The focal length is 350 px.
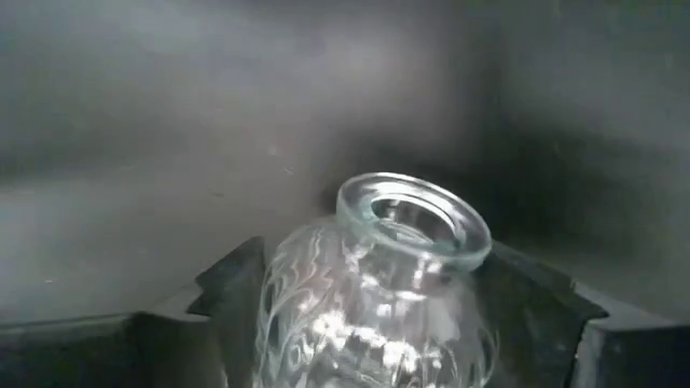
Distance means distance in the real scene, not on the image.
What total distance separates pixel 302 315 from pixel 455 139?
70 millimetres

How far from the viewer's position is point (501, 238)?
0.116m

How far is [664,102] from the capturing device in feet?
0.301

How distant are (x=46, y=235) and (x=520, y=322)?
0.238m

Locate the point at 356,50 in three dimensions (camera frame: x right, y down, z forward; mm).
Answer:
(1, -46, 112)

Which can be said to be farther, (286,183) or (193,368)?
(286,183)

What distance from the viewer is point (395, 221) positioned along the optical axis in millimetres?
105

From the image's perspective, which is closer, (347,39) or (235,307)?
(235,307)

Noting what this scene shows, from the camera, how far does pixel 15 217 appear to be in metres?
0.197

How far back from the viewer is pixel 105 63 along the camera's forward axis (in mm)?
145

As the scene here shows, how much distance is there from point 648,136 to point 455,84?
0.054m

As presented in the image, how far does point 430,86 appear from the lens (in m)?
0.108

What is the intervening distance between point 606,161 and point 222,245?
14.5cm

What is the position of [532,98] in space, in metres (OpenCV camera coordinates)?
(0.052, -0.028, 0.101)

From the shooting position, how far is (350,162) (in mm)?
124

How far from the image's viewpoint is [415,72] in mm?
109
